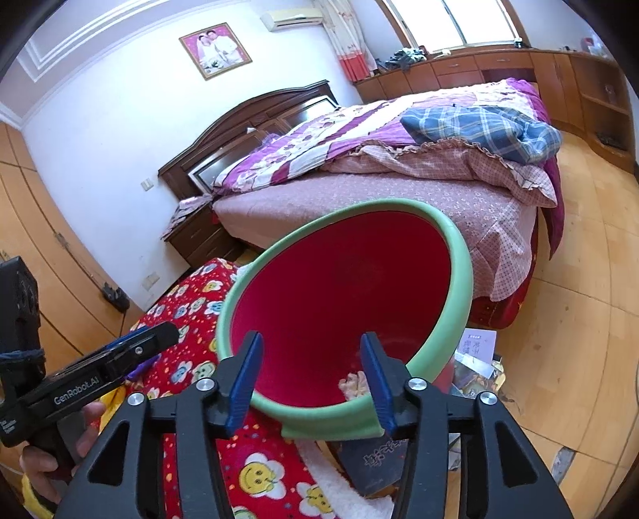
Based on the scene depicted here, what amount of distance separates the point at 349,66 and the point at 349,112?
123.1 centimetres

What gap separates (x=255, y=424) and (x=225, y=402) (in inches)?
5.06

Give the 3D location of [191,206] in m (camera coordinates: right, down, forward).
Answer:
(-0.947, -0.514, 1.696)

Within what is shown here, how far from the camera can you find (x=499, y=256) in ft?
1.076

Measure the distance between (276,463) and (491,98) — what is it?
1438 mm

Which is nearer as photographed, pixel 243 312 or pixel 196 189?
pixel 243 312

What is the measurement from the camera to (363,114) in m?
1.518

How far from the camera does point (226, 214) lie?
1497 millimetres

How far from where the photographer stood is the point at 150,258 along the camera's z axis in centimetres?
179.4

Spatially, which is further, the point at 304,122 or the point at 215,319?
the point at 304,122

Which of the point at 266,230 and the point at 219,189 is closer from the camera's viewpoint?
the point at 266,230

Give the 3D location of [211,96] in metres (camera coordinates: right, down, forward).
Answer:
(-0.950, -1.646, 1.714)

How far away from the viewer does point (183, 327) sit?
12.98 inches

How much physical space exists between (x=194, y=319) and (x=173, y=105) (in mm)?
2246

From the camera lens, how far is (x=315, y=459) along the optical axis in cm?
16.9

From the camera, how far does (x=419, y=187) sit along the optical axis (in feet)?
1.614

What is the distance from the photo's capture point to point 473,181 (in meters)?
0.399

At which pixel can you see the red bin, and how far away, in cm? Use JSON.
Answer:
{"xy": [455, 276], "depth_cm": 14.2}
